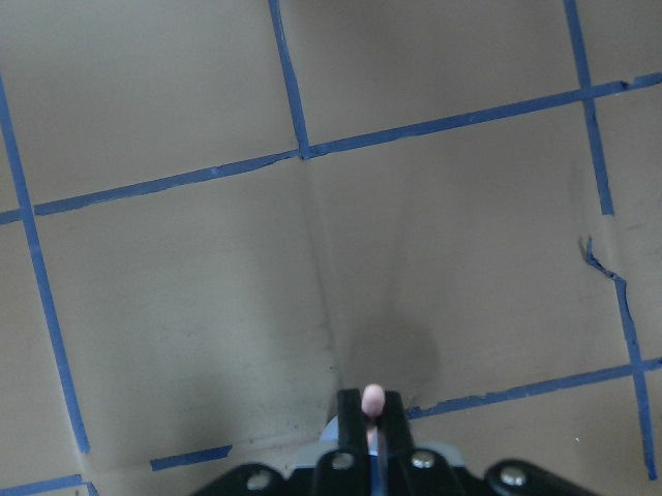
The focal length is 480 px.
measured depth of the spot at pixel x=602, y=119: 16 inches
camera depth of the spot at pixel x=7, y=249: 16 inches
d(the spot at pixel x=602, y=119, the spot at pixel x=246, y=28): 12 inches
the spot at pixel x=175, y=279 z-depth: 16 inches
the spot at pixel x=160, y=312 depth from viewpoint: 16 inches
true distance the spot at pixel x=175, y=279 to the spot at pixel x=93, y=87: 7 inches
